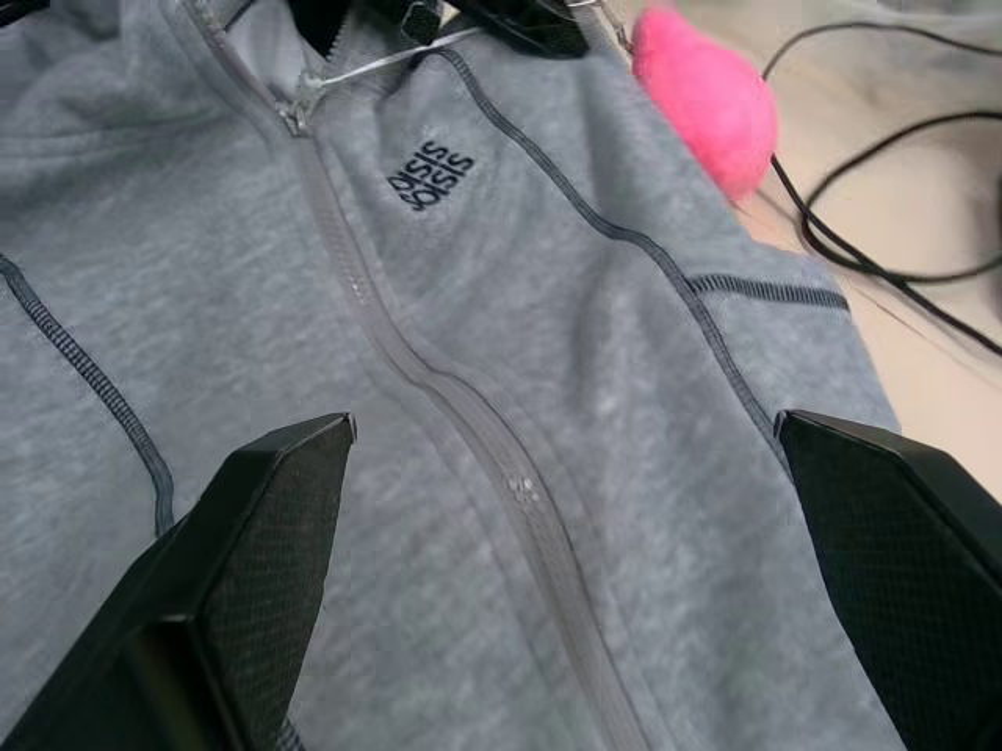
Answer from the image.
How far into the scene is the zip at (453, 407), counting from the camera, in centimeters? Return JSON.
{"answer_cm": 19.2}
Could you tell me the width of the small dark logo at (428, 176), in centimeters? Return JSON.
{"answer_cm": 3.0}
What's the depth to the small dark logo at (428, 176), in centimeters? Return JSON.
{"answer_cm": 24.7}
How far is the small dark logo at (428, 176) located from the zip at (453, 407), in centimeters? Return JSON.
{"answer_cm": 10.6}
